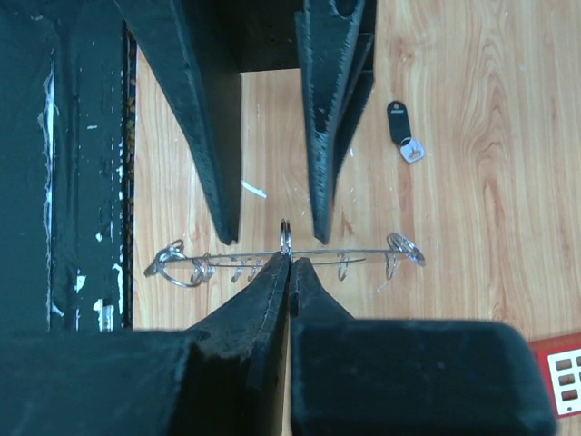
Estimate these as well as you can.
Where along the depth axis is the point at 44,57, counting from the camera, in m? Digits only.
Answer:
0.375
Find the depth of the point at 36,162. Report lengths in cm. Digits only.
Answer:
36.6
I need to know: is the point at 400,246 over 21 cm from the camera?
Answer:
Yes
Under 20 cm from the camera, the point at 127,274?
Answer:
No
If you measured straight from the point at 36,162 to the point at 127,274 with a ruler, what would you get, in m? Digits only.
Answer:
0.133
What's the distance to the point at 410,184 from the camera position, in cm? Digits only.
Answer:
39.4
